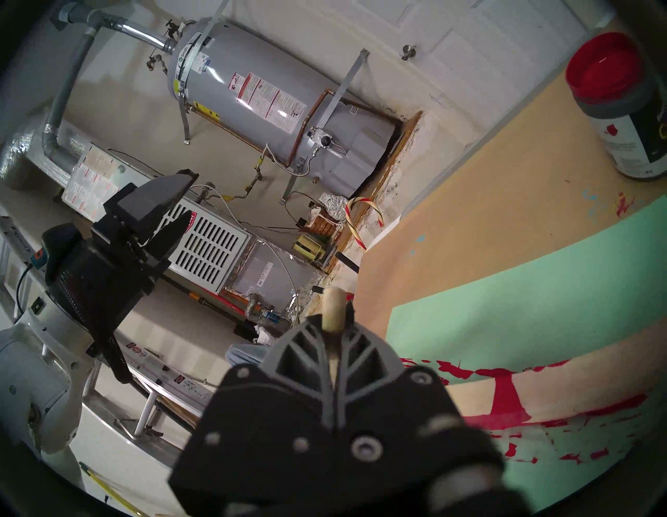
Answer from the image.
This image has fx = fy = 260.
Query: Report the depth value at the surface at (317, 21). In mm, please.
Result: Roughly 1191 millimetres.
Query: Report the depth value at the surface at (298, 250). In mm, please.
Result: Roughly 1570 millimetres.
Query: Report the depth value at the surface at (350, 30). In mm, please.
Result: Roughly 1167 millimetres.
